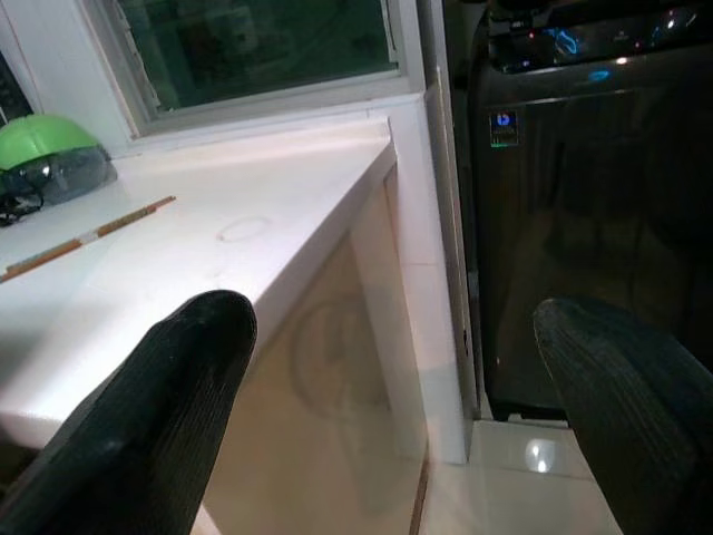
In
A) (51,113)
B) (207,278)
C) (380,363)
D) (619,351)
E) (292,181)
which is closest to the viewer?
(619,351)

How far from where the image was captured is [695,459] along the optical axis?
0.060 metres

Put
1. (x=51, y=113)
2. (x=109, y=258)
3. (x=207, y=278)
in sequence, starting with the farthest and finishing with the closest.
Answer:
(x=51, y=113) > (x=109, y=258) > (x=207, y=278)

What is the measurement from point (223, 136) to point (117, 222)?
0.826 ft

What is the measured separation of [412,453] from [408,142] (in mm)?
552

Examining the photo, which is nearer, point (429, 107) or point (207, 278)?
point (207, 278)

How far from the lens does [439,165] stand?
695 mm

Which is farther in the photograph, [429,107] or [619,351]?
[429,107]

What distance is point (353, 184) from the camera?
1.685 ft

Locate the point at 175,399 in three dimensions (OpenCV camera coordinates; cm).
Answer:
(-2.6, 1.9, 6.5)

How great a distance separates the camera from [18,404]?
285 millimetres

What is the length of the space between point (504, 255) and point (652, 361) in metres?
0.814

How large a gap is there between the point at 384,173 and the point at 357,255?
127mm

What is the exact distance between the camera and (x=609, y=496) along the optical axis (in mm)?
76

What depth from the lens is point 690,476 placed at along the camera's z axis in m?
0.061

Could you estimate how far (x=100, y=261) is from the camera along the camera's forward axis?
1.532 feet

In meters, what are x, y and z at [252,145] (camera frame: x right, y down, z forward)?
(-0.169, -0.197, 0.721)

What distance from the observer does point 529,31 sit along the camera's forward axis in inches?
35.71

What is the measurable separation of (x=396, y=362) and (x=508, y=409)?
1.456ft

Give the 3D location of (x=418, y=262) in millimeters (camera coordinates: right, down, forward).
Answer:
(97, -10, 733)

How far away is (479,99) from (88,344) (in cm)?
64.7

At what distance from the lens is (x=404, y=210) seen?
69.0 centimetres

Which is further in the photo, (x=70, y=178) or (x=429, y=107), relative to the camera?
(x=70, y=178)
